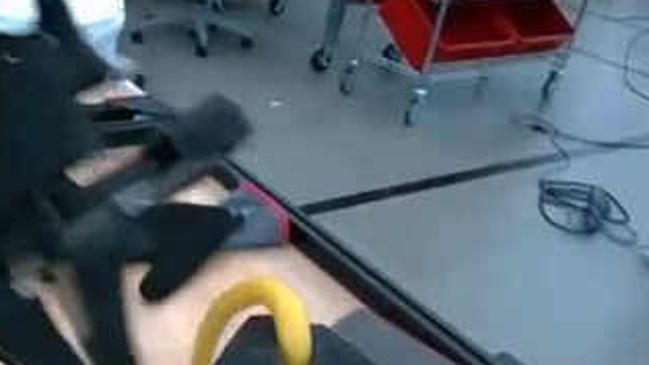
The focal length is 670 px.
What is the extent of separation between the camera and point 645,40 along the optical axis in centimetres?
552.1

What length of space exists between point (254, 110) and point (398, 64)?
0.733 m

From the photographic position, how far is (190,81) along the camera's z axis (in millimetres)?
3104

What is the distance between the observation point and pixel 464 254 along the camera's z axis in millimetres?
2174

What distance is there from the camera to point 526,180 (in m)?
2.786

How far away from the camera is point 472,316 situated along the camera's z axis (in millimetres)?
1882

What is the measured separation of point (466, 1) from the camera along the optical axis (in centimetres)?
320.9

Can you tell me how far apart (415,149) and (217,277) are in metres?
2.403

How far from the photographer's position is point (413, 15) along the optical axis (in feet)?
10.237

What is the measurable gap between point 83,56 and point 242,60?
344.0 centimetres

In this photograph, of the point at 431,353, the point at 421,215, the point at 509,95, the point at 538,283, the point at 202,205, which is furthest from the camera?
the point at 509,95

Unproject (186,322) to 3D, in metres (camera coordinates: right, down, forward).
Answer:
(-0.096, 0.097, 0.450)

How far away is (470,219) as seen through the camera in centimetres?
239.8

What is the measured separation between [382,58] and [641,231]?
4.631 feet

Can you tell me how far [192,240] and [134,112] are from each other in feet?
0.815

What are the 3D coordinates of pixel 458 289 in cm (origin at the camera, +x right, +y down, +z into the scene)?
(37.9, 31.3, 198.4)

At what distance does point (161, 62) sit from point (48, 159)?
3233mm

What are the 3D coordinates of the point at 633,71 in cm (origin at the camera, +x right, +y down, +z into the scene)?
(195.5, -70.1, 465.8)

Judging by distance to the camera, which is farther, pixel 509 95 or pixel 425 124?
pixel 509 95

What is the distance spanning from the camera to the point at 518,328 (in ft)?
6.156

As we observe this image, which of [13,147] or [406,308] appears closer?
[13,147]

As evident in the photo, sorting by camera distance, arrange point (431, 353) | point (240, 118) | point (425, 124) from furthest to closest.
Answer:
point (425, 124) > point (431, 353) > point (240, 118)

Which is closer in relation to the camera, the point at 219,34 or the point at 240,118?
the point at 240,118
